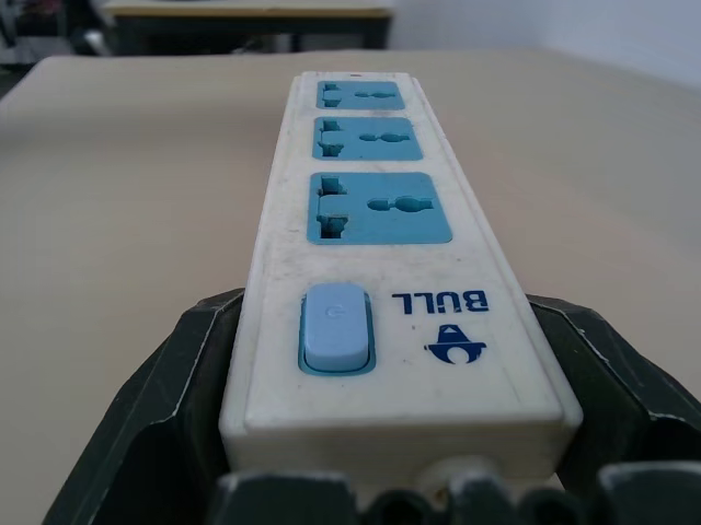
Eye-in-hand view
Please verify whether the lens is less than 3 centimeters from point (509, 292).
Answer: no
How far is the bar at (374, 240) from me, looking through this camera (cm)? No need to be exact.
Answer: 9 centimeters
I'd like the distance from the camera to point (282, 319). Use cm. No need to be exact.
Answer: 7 centimeters
